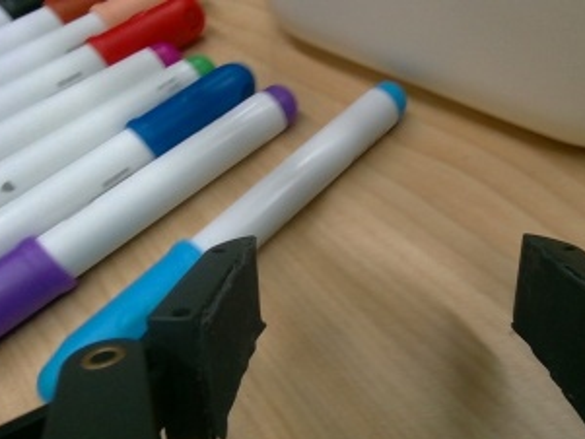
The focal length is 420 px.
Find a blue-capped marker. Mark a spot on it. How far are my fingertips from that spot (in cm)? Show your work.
Where the fingertips would meet: at (384, 257), depth: about 11.2 cm
Blue-capped marker: at (284, 191), depth: about 12.9 cm
Forward = object depth - fingertip depth = 12.9 - 11.2 = 1.7 cm
Right of the fingertips: about -2.9 cm
Down from the fingertips: about -1.9 cm
Distance = sqrt(forward^2 + right^2 + down^2) = sqrt(1.7^2 + (-2.9)^2 + (-1.9)^2) = 3.9 cm
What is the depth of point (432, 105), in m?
0.164
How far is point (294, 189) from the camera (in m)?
0.130
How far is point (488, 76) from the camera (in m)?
0.142
